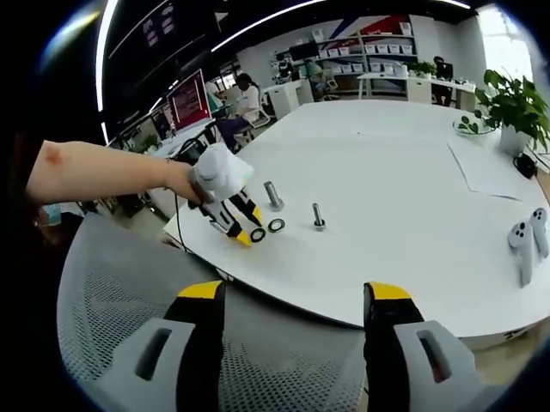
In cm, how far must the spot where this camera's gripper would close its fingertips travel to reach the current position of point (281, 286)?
16.5

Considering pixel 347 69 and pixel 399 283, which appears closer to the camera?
pixel 399 283

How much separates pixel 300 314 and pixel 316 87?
498.5 centimetres

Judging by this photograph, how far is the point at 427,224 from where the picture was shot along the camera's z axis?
262mm

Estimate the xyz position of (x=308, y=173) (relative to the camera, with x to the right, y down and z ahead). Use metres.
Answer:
(0.056, -0.085, 0.484)

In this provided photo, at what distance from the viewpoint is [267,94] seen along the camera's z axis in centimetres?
353.0

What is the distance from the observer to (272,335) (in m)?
0.205

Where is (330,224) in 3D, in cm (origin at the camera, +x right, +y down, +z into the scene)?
(8.2, 3.6, 33.7)

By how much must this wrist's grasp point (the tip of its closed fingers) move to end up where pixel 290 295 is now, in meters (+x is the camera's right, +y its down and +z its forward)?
(-0.006, 0.084, 0.128)

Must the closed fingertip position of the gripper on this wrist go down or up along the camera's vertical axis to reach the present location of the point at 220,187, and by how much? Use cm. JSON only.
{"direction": "up", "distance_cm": 7.9}

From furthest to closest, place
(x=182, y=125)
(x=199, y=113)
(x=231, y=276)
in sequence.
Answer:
(x=182, y=125) → (x=199, y=113) → (x=231, y=276)

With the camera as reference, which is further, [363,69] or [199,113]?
[363,69]

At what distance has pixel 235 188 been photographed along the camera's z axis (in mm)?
236

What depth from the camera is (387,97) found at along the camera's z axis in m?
3.472

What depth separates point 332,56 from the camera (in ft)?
13.288

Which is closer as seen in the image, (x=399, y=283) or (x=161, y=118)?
(x=399, y=283)

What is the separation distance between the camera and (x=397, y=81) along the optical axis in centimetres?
338.3

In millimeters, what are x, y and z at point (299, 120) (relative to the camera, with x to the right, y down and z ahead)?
(65, -449, 885)

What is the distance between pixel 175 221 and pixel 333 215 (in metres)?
0.488

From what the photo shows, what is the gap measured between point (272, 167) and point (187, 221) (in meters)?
0.315

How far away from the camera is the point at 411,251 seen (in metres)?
0.242

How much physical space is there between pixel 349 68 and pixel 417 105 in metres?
4.985

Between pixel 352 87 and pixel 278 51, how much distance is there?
99.80 inches

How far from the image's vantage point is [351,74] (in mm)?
4151

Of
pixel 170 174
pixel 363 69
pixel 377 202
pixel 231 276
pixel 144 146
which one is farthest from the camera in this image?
pixel 363 69

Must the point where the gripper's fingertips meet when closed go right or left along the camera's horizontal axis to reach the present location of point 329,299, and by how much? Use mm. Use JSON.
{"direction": "right", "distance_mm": 50}

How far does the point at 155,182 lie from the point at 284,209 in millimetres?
271
